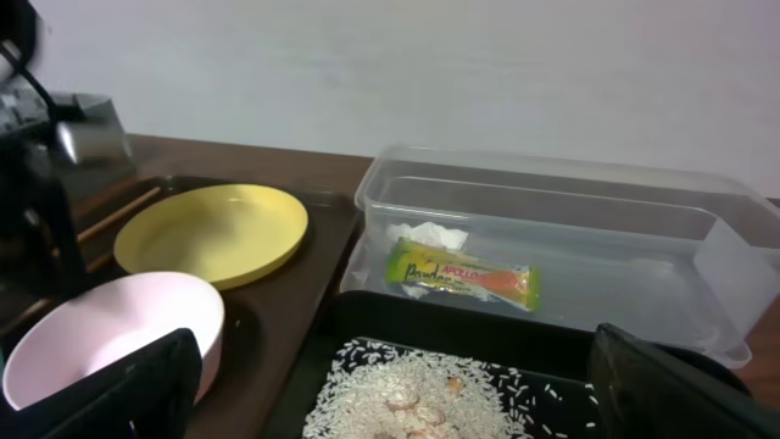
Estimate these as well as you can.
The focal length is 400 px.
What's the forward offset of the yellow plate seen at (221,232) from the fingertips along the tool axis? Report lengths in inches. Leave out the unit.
12.1
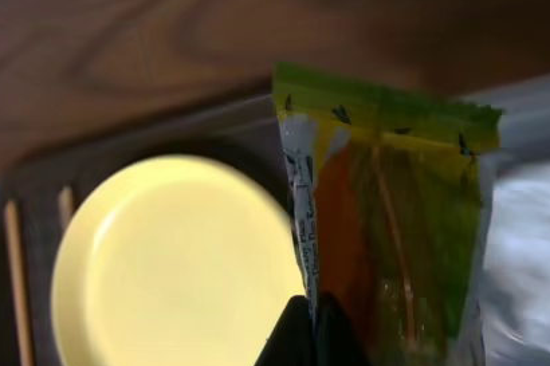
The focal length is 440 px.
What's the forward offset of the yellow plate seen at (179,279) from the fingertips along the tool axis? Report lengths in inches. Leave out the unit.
6.0
